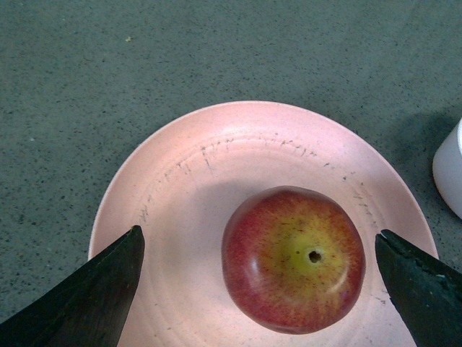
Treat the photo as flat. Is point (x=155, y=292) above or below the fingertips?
below
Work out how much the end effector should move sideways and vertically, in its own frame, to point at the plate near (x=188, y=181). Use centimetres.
left by 4.1 cm and down by 4.5 cm
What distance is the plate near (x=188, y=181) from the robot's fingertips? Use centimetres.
13.0 cm
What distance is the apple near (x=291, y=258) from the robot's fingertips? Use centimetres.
4.0 cm
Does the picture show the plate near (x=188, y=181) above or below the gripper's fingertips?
above
